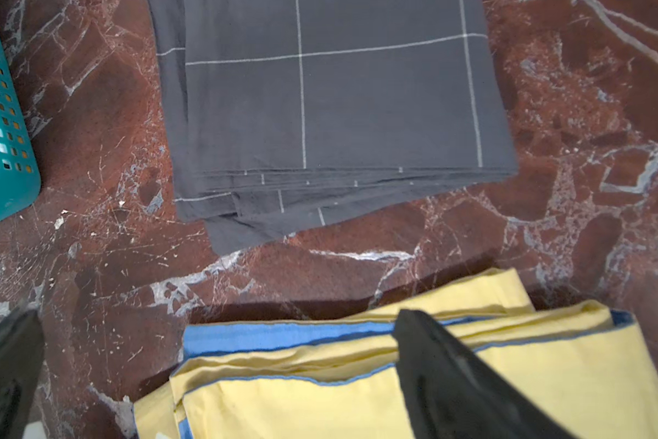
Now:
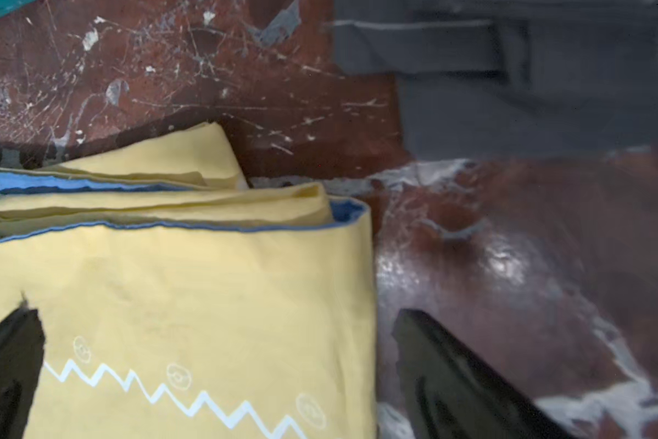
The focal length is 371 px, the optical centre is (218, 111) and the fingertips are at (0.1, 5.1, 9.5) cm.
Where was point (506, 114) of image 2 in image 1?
[243, 229]
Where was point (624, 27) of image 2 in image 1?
[265, 191]
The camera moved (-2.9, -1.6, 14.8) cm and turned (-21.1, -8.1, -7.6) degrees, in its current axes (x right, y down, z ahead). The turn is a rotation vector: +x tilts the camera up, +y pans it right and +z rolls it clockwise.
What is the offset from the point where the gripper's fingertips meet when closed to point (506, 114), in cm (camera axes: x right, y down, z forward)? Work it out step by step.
Same point in image 1: (243, 229)
Lens distortion: small
Corrected for the turn = (243, 229) rotated by (21.1, 8.1, 7.6) degrees = (288, 95)
Shift in x = 288 − 506 = -218 px
Pixels from centre = 288 − 218 = 70 px
Depth = (focal length × move right − pixels from centre × move ahead) / shift = (371 × (-2.9) − 70 × 14.8) / (-218) = (-1075.9 − 1036) / (-218) = -2111.9 / (-218) = 9.7 cm
Right of the camera = (x − centre x) × depth / focal length = (506 − 218) × 9.7 / 371 = 7.5 cm
Down from the camera = (y − centre y) × depth / focal length = (114 − 111) × 9.7 / 371 = 0.1 cm
Offset = (right, down, depth) − fingertips = (7.5, 0.1, 9.7) − (0.1, 5.1, 9.5) = (7.4, -5.0, 0.2) cm
If I closed now, would that point be between the fingertips? no
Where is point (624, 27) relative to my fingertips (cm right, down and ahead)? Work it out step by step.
Same point in image 1: (265, 191)
Lens distortion: small
Corrected for the turn = (265, 191) rotated by (21.1, 8.1, 7.6) degrees = (317, 62)
Shift in x = 317 − 624 = -307 px
Pixels from centre = 317 − 218 = 99 px
Depth = (focal length × move right − pixels from centre × move ahead) / shift = (371 × (-2.9) − 99 × 14.8) / (-307) = (-1075.9 − 1465.2) / (-307) = -2541.1 / (-307) = 8.3 cm
Right of the camera = (x − centre x) × depth / focal length = (624 − 218) × 8.3 / 371 = 9.1 cm
Down from the camera = (y − centre y) × depth / focal length = (27 − 111) × 8.3 / 371 = -1.9 cm
Offset = (right, down, depth) − fingertips = (9.1, -1.9, 8.3) − (0.1, 5.1, 9.5) = (9.0, -7.0, -1.2) cm
If I closed now, would that point be between the fingertips? no
